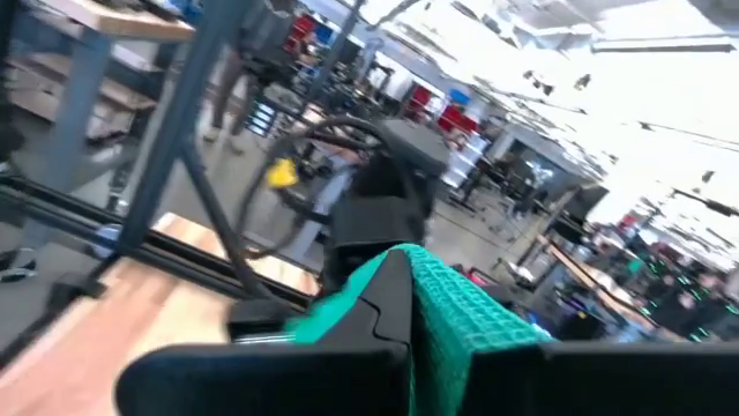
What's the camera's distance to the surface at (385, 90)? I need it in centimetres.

around 461.7 centimetres

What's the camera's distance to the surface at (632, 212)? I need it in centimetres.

around 373.6 centimetres

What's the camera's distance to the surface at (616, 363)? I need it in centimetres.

around 3.4 centimetres

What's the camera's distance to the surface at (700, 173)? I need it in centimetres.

around 365.9 centimetres

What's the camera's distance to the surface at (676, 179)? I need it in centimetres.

around 374.7 centimetres

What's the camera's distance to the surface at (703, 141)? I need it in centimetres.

around 357.1 centimetres

